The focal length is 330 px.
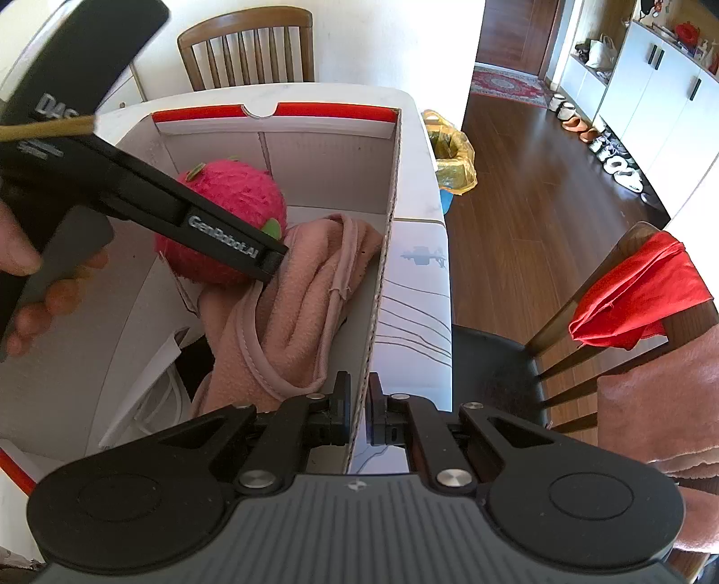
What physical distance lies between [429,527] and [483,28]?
2928 millimetres

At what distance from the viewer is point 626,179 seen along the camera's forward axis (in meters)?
1.380

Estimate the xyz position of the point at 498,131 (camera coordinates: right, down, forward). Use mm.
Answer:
(805, -956, 1615)

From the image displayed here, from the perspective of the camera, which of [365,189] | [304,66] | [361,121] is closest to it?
[361,121]

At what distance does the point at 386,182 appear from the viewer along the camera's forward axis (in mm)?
247

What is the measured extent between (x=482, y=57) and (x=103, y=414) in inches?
118.15

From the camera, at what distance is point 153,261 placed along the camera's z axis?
0.842 feet

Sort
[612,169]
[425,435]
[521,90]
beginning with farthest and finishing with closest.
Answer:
[521,90] > [612,169] > [425,435]

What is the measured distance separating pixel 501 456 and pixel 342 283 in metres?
0.145

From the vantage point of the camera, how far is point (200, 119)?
21.1 cm

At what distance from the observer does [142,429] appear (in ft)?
0.626

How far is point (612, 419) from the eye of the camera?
0.305 meters

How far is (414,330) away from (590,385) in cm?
36.7

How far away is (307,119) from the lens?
0.676ft

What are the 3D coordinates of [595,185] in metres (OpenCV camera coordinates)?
(1.312, -0.628, 1.424)

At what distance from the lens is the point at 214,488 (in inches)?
1.94

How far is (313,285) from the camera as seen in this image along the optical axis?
0.190m

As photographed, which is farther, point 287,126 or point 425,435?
point 287,126

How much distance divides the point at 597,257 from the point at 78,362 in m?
1.610

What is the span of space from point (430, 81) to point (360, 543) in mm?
1266

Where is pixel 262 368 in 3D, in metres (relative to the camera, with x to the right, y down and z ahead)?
(-0.043, 0.031, 0.147)

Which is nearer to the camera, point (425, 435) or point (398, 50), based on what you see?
point (425, 435)

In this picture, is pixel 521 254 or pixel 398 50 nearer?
pixel 398 50
